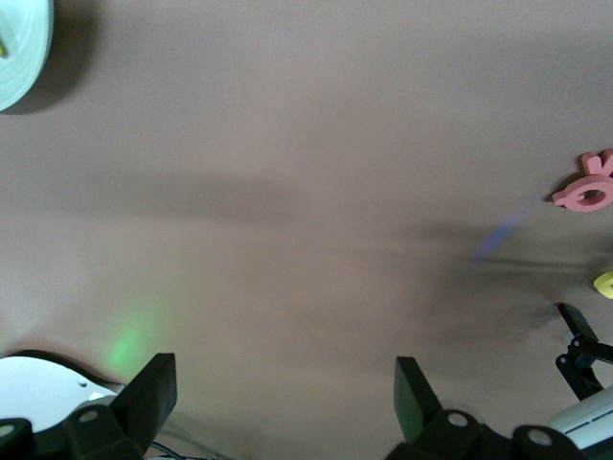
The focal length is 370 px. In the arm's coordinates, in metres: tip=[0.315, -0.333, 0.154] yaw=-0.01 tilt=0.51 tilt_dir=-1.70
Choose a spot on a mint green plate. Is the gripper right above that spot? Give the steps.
Mint green plate: at (26, 19)
Spot straight below the gripper: (309, 197)
Error right in the image ≈ -0.173 m
Error up in the image ≈ 0.127 m
Image right, in the arm's axes = (cos(yaw), sin(yaw)) = (cos(-0.01), sin(-0.01)) = (1.000, -0.010)
Image up, in the arm's axes = (-sin(yaw), cos(yaw)) = (0.010, 1.000)
Move = error right * image right + error up * image up = -0.173 * (1.000, -0.010) + 0.127 * (0.010, 1.000) = (-0.172, 0.129) m
Goal = tip + move = (0.315, -0.333) + (-0.172, 0.129) = (0.143, -0.204) m
Distance to move = sqrt((-0.172)^2 + 0.129^2) = 0.215 m
Lined up (within 0.02 m)? 0.215 >= 0.02, so no
